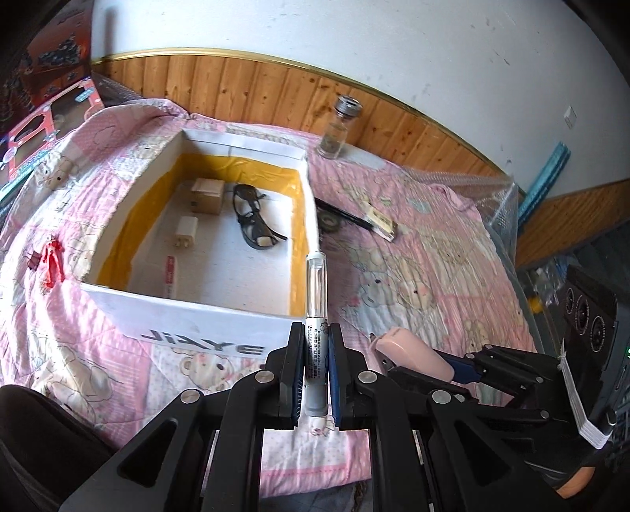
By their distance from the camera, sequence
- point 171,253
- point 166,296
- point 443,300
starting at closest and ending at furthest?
point 166,296, point 171,253, point 443,300

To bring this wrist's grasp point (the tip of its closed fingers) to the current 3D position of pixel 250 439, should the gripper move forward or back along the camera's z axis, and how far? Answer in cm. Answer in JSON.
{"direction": "back", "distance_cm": 7.8}

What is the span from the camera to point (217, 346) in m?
0.241

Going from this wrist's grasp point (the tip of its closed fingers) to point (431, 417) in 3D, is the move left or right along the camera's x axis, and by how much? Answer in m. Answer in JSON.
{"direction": "right", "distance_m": 0.037}

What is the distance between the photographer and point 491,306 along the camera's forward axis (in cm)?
51.4

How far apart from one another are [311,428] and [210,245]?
294 millimetres

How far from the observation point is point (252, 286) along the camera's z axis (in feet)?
1.100

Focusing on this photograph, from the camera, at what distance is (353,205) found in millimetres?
535

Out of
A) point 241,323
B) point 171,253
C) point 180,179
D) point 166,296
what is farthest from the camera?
point 180,179

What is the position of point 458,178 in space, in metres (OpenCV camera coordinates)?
(0.554, -0.339, 0.767)

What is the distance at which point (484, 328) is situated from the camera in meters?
0.453

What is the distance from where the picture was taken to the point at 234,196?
1.318ft

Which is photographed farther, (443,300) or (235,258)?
(443,300)

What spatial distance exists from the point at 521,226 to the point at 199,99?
1426mm

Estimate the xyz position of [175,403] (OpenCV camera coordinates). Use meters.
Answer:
(-0.046, 0.045, 0.061)

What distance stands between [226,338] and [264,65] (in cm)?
67.7

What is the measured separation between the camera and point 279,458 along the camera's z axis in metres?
0.205

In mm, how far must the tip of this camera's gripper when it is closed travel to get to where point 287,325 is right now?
73

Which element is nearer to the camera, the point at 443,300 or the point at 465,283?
the point at 443,300

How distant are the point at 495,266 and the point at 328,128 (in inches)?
27.16

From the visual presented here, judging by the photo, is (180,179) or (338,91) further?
(338,91)

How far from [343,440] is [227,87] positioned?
0.833 metres

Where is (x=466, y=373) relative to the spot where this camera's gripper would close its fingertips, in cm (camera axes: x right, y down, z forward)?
(10.7, 4.0, 0.3)

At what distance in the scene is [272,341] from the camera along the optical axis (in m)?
0.230

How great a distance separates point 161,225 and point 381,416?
39.9cm

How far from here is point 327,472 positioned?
210 millimetres

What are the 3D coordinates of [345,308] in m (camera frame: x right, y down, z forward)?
(0.047, 0.064, 0.366)
